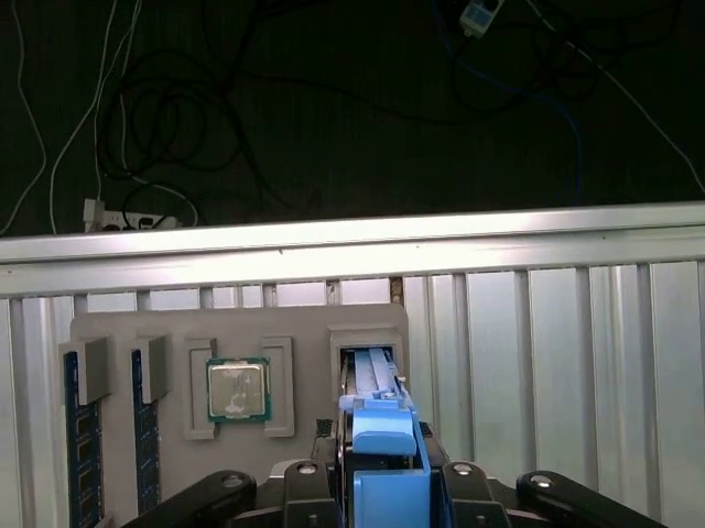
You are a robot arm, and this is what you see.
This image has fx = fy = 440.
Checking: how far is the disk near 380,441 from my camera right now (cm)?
The disk near 380,441 sits about 11.7 cm away.
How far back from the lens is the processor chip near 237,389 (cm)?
Roughly 25.6 cm from the viewpoint.
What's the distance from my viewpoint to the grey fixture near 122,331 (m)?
I'd say 0.266 m.
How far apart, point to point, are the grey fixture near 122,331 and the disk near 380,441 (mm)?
Estimated: 211 mm.
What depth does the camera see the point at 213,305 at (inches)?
10.8 in.
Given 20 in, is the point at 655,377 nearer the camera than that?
yes
